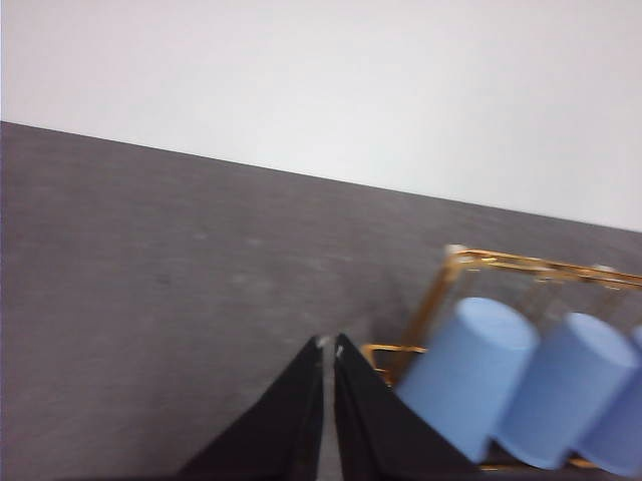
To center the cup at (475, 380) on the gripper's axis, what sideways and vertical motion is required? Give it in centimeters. right: 8.7 centimeters; down: 10.3 centimeters
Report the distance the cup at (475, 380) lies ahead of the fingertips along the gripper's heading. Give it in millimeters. 122 millimeters
